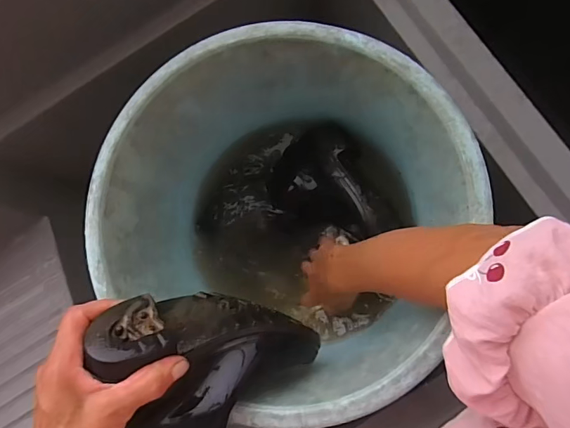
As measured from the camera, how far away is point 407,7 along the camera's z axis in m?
0.44

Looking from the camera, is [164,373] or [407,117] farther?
[407,117]

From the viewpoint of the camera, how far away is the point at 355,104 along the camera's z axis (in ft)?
1.46

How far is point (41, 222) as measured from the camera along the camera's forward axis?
1.813ft

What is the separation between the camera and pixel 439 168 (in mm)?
373

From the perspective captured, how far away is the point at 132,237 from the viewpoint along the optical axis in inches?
16.49

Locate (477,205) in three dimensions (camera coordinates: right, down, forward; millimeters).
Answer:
(150, -7, 320)

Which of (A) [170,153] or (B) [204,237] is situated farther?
(B) [204,237]

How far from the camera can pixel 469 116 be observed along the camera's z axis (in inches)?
16.79

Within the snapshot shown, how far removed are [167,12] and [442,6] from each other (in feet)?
1.01

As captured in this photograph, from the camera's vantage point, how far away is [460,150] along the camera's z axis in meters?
0.33

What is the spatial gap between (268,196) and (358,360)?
0.23 meters

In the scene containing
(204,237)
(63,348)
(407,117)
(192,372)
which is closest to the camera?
(63,348)

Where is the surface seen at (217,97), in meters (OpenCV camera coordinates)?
(-0.073, -0.128, 0.445)

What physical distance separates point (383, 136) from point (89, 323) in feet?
1.13

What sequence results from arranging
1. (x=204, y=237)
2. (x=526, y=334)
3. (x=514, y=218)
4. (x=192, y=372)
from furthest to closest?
(x=204, y=237) > (x=514, y=218) > (x=192, y=372) > (x=526, y=334)

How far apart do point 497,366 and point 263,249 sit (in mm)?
366

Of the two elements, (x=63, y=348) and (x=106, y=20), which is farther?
(x=106, y=20)

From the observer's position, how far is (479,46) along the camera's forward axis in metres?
0.41

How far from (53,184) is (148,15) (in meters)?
0.27

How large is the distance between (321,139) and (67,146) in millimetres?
355

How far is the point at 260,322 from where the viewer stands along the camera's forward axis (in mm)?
346

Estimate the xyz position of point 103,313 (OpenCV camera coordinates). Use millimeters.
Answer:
(-133, 72, 309)
